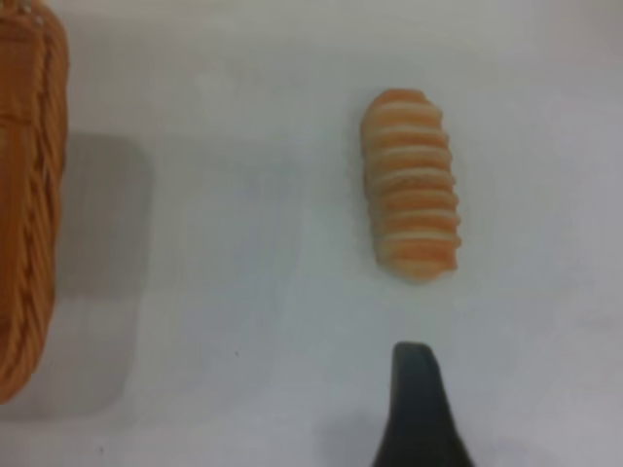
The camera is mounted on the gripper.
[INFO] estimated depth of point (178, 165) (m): 0.451
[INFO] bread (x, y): (411, 180)
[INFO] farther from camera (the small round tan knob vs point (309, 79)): Not in the image.
